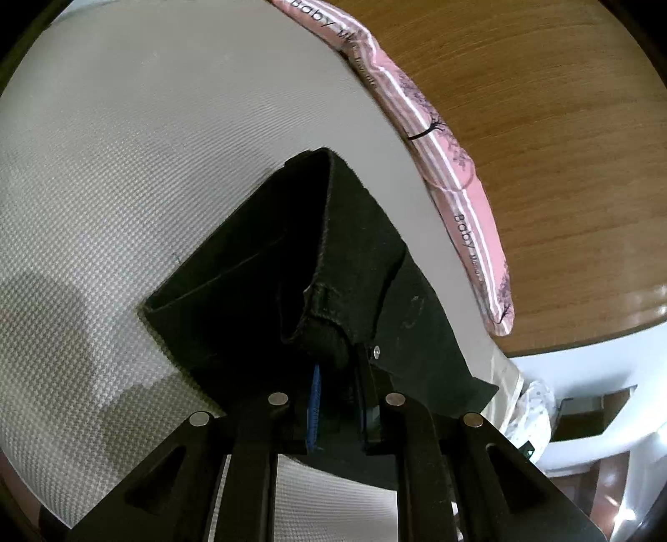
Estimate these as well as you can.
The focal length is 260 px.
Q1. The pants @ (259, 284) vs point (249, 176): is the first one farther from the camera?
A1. nope

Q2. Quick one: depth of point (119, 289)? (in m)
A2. 0.102 metres

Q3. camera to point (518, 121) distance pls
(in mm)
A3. 427 millimetres

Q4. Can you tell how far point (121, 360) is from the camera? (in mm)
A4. 95 millimetres

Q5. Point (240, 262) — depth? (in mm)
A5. 148 millimetres

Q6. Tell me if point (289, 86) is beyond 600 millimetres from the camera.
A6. nope

